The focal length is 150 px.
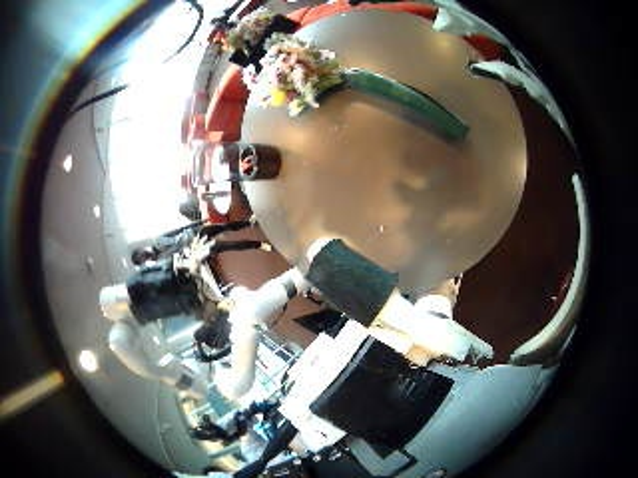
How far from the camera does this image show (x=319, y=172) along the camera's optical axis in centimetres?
37.0

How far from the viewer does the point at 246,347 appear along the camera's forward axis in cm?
36.2

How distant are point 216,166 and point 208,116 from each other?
157.9cm

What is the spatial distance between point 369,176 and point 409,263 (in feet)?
0.679

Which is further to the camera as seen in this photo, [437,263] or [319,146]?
[319,146]

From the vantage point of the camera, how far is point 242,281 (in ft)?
11.508

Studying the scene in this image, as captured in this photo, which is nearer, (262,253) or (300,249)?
(300,249)

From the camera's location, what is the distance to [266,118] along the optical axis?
433 mm

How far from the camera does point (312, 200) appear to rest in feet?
1.355

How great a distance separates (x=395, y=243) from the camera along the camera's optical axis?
30.0 cm

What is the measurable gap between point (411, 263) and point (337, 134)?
33.4 centimetres

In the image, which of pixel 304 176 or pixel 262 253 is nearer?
pixel 304 176

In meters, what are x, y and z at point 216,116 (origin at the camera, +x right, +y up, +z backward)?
(-1.000, 1.221, -1.097)

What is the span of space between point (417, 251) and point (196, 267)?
43.2 cm

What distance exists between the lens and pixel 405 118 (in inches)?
8.22

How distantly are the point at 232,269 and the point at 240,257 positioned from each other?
982 mm

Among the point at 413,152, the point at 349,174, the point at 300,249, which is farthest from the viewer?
the point at 300,249

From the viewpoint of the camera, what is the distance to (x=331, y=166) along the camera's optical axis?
0.343 meters

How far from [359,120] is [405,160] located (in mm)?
131

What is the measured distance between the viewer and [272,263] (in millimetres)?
2296

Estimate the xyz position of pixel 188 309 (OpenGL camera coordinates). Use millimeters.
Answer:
(-235, -139, -210)

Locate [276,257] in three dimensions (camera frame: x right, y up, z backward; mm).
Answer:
(-559, -330, -2178)

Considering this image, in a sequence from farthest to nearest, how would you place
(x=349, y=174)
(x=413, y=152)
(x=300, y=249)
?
(x=300, y=249)
(x=349, y=174)
(x=413, y=152)
